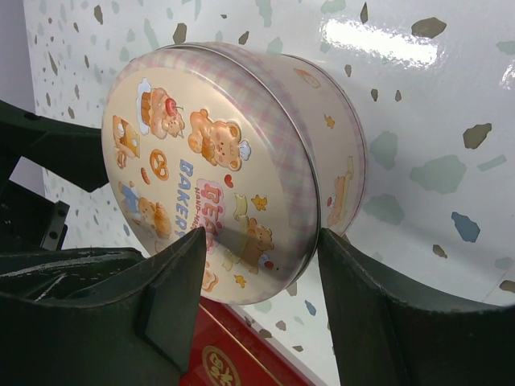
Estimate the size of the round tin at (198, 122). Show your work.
True size ≈ 11.3 cm
Endpoints: (135, 58), (316, 242)
Apparent size = sqrt((316 - 135)^2 + (242 - 58)^2) = 258 px
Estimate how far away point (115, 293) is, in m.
0.073
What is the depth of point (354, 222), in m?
0.185
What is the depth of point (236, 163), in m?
0.126
